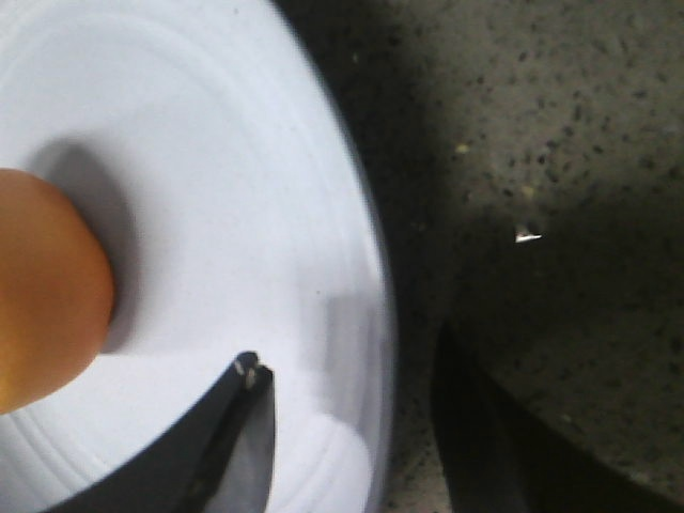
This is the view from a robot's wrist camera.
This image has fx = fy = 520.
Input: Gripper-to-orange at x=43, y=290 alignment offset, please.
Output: 8.4 cm left, then 0.8 cm up
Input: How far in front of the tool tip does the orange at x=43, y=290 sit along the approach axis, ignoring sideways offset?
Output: around 3.2 cm
